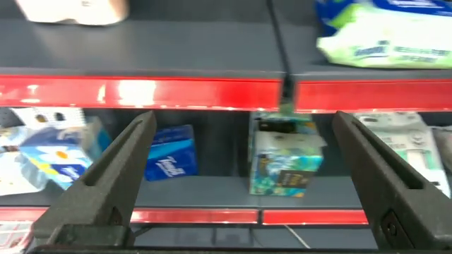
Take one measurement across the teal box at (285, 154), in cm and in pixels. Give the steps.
Real span ≈ 14.1 cm
Endpoints: (253, 153), (323, 156)
Span in the image = √((323 - 253)² + (156 - 153)²) = 70 px
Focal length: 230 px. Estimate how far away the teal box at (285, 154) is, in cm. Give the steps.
Depth = focal length × real span / span in the image = 230 × 14.1 / 70 = 46.3 cm
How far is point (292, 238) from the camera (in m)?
0.90
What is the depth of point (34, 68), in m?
0.29
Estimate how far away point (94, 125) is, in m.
0.55
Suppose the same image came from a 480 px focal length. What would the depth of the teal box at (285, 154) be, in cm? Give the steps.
Depth = focal length × real span / span in the image = 480 × 14.1 / 70 = 96.7 cm
